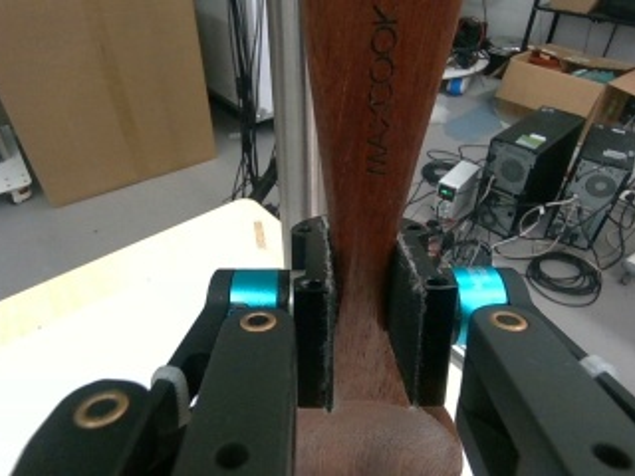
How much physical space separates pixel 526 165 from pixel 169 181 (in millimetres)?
1406

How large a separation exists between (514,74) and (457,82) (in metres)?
0.408

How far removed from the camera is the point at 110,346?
1.510 ft

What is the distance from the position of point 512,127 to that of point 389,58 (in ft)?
5.302

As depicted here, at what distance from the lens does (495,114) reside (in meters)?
2.416

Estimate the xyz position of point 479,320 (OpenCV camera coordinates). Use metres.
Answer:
(0.026, 0.013, 0.068)

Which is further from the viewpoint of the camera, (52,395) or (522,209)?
(522,209)

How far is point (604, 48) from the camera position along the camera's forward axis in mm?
2396

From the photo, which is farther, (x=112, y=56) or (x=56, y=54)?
(x=112, y=56)

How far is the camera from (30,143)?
1552 millimetres

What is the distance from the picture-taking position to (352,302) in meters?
0.094

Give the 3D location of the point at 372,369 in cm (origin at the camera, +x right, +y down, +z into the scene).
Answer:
(1.3, 3.1, 10.3)

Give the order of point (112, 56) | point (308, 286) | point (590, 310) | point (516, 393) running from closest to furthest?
point (516, 393) → point (308, 286) → point (590, 310) → point (112, 56)

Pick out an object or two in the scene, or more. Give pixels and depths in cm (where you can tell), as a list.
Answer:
- pole (288, 110)
- wooden handle (381, 110): 6.9 cm

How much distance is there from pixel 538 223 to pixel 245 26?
1217 millimetres

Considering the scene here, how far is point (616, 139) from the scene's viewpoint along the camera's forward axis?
1471 mm

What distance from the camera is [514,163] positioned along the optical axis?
1430mm

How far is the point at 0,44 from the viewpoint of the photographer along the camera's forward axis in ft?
4.437
